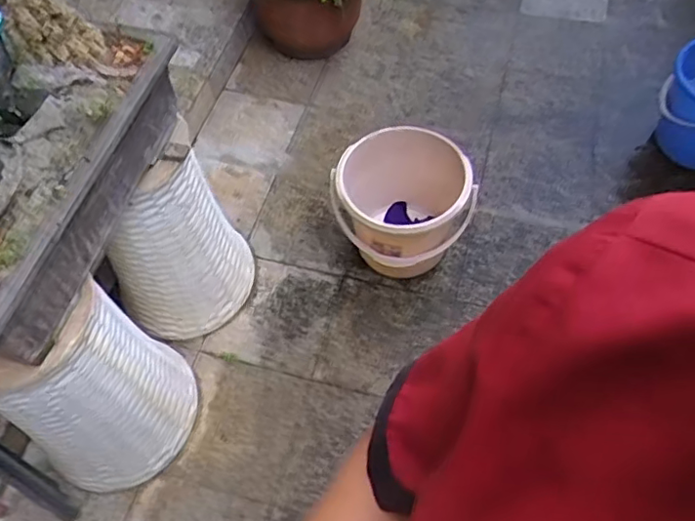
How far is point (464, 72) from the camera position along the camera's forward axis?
2259 millimetres

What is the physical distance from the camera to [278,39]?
2129 mm

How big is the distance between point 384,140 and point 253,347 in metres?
0.64

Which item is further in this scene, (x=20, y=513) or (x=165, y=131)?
(x=20, y=513)

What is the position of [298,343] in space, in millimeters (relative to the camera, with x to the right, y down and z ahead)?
(-130, 219, 1602)

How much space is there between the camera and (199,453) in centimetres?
145.1

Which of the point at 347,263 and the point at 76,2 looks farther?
the point at 76,2

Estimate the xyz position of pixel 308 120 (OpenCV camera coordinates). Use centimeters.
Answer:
(-13.1, -47.5, 206.6)

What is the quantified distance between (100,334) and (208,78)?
1.21 m

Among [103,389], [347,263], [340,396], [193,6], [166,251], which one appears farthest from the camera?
[193,6]

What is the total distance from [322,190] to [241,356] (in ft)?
1.90

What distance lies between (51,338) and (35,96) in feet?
1.25

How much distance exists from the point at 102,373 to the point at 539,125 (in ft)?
5.12

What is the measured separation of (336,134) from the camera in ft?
6.57

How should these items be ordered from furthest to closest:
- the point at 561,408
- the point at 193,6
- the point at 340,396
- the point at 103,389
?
the point at 193,6
the point at 340,396
the point at 103,389
the point at 561,408

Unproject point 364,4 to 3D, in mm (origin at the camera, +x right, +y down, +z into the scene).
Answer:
(61, -914, 2173)

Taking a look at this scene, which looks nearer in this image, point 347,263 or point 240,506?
point 240,506

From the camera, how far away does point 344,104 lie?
83.10 inches

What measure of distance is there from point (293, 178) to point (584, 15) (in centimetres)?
152.1

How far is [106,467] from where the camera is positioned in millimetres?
1331

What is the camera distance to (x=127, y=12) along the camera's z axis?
218.1cm

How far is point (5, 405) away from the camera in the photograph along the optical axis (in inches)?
40.65

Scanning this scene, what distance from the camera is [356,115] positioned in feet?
6.76
